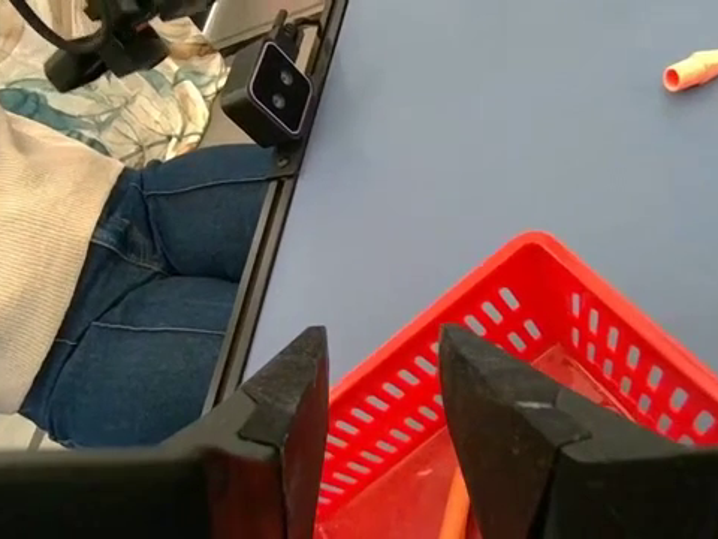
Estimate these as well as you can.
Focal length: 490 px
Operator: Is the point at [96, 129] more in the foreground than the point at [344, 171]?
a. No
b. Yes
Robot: a. No
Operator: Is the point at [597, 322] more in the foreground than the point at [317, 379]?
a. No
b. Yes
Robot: a. No
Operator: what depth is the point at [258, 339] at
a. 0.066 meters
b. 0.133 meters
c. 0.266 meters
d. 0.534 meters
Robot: c. 0.266 meters
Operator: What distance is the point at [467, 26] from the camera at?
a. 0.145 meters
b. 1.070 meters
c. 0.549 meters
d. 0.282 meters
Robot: d. 0.282 meters
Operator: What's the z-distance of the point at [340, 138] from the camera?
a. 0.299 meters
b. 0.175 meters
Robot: a. 0.299 meters
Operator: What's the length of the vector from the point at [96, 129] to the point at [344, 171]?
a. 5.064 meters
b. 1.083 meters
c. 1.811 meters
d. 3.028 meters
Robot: c. 1.811 meters
